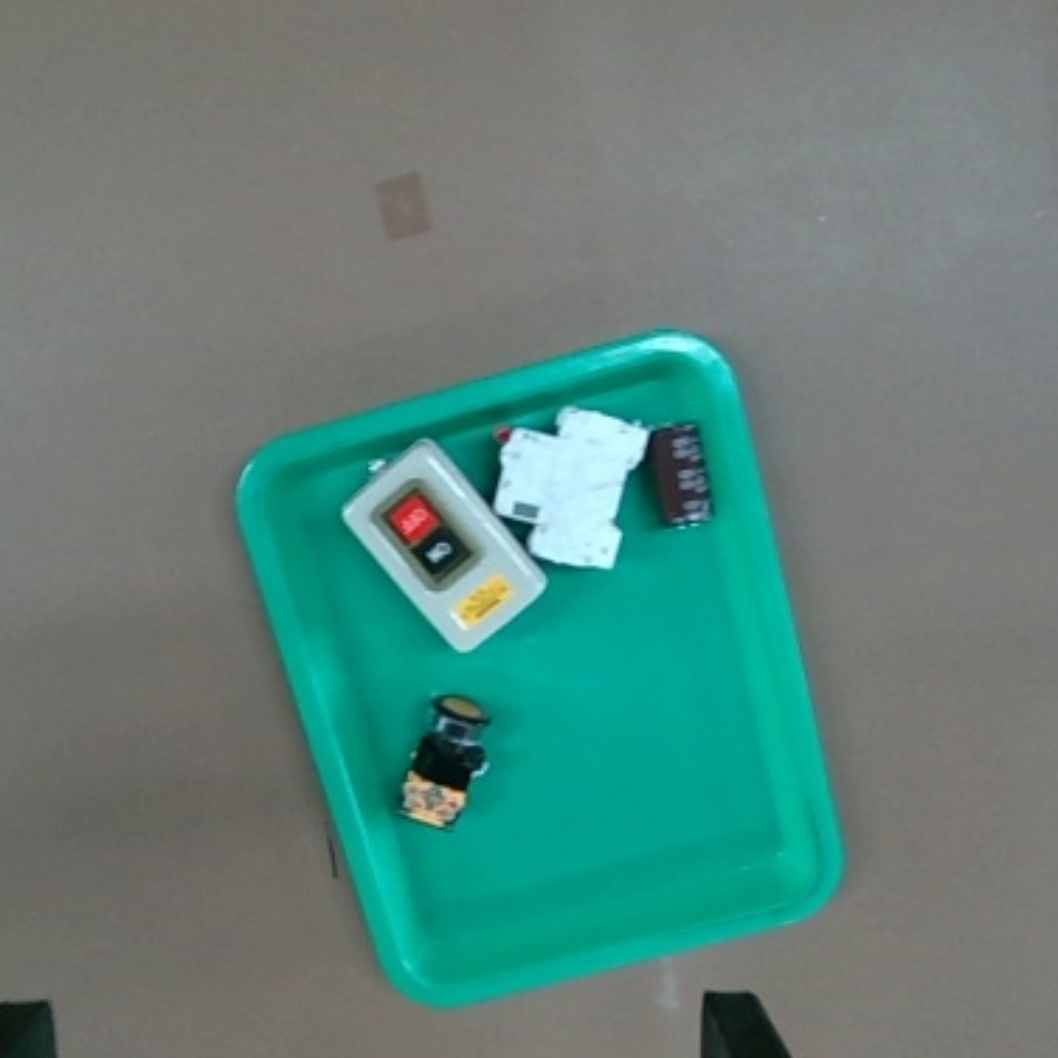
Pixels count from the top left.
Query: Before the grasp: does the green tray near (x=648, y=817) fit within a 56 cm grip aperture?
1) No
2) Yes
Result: 2
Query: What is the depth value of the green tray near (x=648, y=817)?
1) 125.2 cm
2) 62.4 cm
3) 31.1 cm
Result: 2
